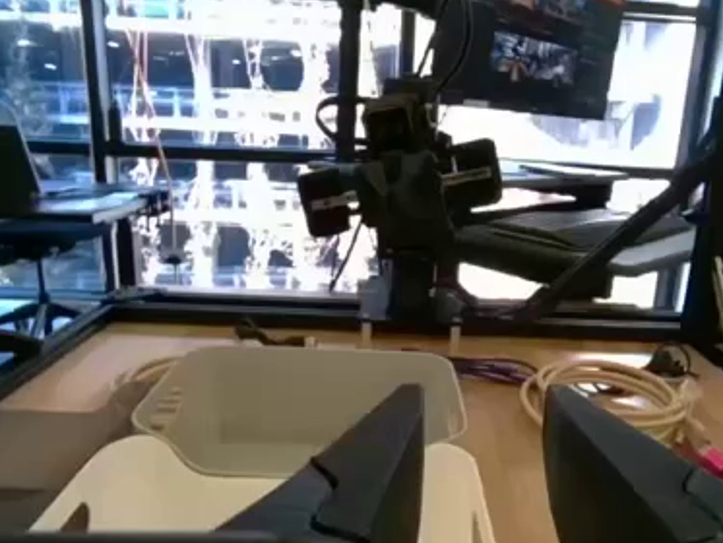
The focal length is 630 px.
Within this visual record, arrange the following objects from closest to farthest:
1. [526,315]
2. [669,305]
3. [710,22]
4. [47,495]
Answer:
[47,495] → [526,315] → [669,305] → [710,22]

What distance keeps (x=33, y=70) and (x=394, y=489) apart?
3891mm

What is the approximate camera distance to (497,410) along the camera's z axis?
56.7cm

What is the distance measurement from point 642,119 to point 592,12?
2278 millimetres

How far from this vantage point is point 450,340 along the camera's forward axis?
2.418ft

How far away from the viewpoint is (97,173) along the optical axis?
3.536m

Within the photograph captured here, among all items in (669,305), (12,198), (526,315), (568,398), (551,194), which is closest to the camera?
(568,398)

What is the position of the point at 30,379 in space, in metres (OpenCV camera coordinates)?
(-0.311, 0.103, 0.617)

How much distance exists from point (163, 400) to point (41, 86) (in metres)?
3.542

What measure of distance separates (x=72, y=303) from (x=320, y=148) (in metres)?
1.463

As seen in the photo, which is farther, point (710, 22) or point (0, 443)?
point (710, 22)

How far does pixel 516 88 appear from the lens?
1.246 metres

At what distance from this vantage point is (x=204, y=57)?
134.02 inches

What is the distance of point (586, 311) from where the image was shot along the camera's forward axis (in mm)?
804

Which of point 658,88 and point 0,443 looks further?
point 658,88

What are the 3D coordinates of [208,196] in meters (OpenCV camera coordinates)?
(-0.821, -0.401, 3.529)

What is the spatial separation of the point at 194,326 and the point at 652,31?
10.946 ft

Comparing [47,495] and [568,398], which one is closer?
[568,398]

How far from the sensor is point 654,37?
10.759ft

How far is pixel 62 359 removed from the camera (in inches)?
26.34

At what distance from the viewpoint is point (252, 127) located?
3.464 m

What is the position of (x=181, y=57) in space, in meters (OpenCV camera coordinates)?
(-0.924, -1.107, 3.409)

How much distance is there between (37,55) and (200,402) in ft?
11.529
